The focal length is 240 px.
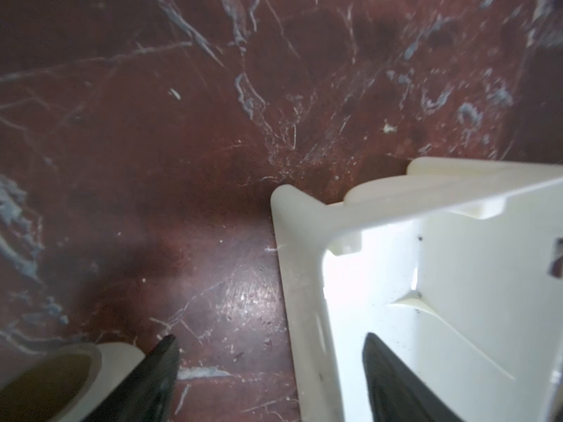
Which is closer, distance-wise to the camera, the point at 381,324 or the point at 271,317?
the point at 271,317

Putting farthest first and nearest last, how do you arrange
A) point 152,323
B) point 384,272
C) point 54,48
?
1. point 384,272
2. point 152,323
3. point 54,48

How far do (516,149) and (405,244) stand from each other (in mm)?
84

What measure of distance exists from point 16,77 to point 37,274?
75mm

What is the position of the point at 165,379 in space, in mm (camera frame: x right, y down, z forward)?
(-41, 56, 81)

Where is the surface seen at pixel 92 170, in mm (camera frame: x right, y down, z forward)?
(-79, -16, 94)

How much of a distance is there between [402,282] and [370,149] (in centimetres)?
8.2

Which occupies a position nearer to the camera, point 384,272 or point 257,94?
point 257,94

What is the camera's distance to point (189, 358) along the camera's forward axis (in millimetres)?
129

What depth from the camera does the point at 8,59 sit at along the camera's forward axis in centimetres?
7.8

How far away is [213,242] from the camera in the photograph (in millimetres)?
115

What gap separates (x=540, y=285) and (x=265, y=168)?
0.110 metres

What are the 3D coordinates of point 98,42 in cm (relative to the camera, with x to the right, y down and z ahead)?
(-6.8, -5.8, 8.4)

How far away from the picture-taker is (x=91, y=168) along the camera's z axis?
0.093m

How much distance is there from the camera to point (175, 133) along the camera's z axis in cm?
9.8

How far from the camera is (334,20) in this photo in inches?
4.04

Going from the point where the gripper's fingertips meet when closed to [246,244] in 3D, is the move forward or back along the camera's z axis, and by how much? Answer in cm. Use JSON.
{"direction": "forward", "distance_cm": 2.4}

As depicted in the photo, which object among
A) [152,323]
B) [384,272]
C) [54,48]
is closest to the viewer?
[54,48]

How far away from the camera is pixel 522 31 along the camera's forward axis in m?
0.127

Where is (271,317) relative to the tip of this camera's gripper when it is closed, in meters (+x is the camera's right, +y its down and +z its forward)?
(-0.001, 0.006, 0.040)

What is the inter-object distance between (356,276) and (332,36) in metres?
0.115

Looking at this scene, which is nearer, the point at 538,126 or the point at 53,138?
the point at 53,138

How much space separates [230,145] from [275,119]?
23 mm

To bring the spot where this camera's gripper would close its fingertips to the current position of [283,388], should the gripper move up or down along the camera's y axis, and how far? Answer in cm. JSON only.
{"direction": "down", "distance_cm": 5.6}

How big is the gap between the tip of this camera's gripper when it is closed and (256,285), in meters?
0.035

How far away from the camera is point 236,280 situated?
123mm

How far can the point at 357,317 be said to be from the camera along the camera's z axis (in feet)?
0.494
